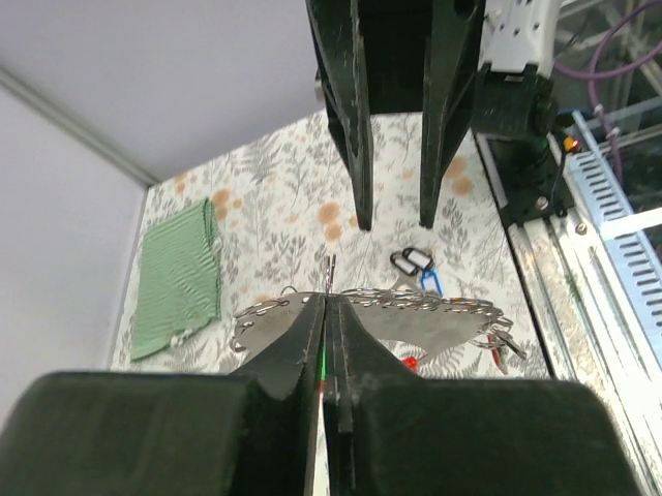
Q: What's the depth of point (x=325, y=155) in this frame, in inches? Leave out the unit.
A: 28.1
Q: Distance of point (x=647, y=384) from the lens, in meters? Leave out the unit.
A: 0.376
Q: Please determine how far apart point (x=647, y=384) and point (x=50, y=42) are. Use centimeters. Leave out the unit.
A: 97.1
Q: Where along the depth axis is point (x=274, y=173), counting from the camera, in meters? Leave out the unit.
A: 0.756
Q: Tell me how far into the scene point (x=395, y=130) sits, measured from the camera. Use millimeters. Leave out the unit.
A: 663
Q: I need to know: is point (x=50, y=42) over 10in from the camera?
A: yes
